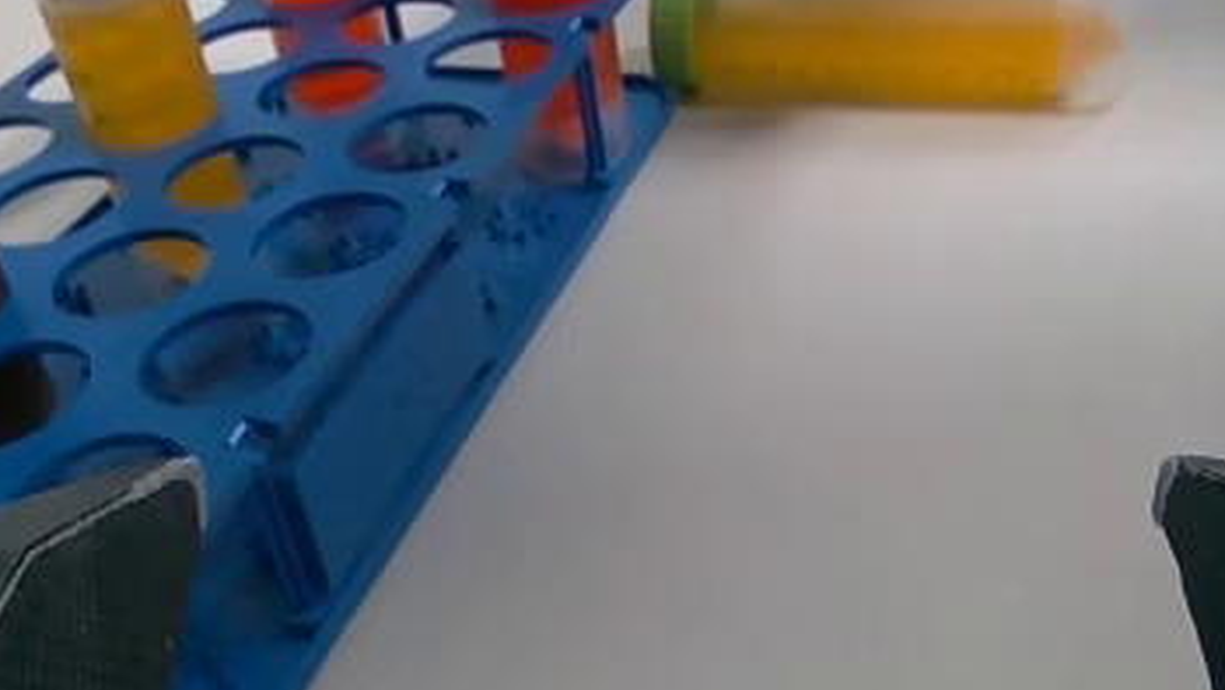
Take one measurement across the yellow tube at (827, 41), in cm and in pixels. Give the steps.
Actual size ≈ 11.1 cm
Edges: (654, 26), (1100, 65)
Size in the image = √((1100 - 654)² + (65 - 26)²) = 448 px
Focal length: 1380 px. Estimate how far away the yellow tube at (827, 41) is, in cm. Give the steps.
Distance from the camera = focal length · actual size / size in the image = 1380 · 11.1 / 448 = 34.2 cm
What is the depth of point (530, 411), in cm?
27.2
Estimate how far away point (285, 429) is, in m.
0.207
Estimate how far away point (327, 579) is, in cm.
22.4
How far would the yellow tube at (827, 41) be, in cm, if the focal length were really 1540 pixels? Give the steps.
Distance from the camera = focal length · actual size / size in the image = 1540 · 11.1 / 448 = 38.2 cm
